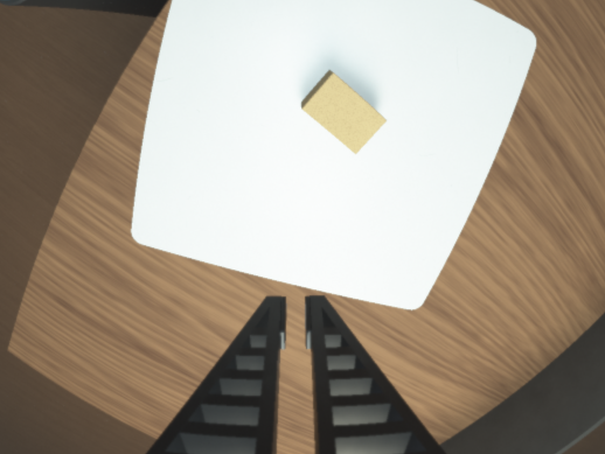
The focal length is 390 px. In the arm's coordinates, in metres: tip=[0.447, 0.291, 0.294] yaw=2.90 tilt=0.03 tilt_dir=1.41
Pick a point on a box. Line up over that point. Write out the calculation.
Box: pixel (342, 112)
Spot straight below the gripper: (293, 117)
Error right in the picture ~ 0.044 m
Error up in the picture ~ 0.012 m
Picture right, in the arm's axes = (cos(yaw), sin(yaw)) = (cos(2.90), sin(2.90)) = (-0.971, 0.239)
Picture up, in the arm's axes = (-sin(yaw), cos(yaw)) = (-0.239, -0.971)
Move = error right * picture right + error up * picture up = 0.044 * (-0.971, 0.239) + 0.012 * (-0.239, -0.971) = (-0.046, -0.001) m
Target = tip + move = (0.447, 0.291) + (-0.046, -0.001) = (0.401, 0.290) m
Distance to move = sqrt((-0.046)**2 + (-0.001)**2) = 0.046 m
Lined up to begin with (within 0.02 m)? 0.046 >= 0.02, so no
